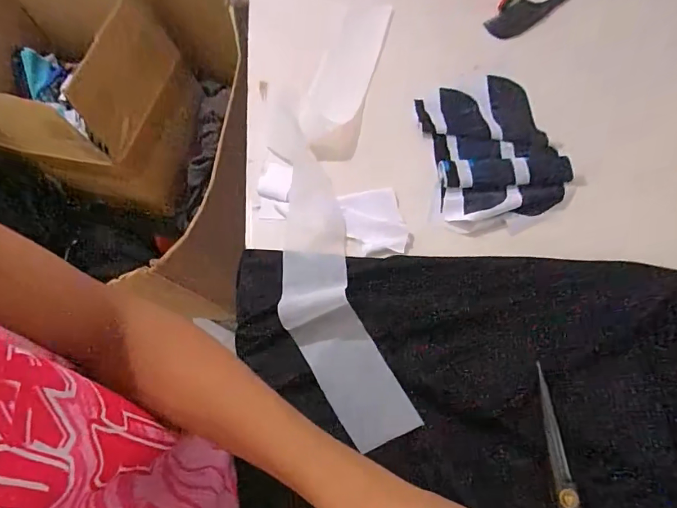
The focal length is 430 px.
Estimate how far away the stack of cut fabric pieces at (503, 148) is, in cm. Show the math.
Opposite edges: (490, 74), (526, 216)
Actual size ≈ 17.1 cm
Apparent size = √((526 − 490)² + (216 − 74)²) = 146 px
Distance from the camera = focal length × actual size ÷ apparent size = 430 × 17.1 ÷ 146 = 50.4 cm
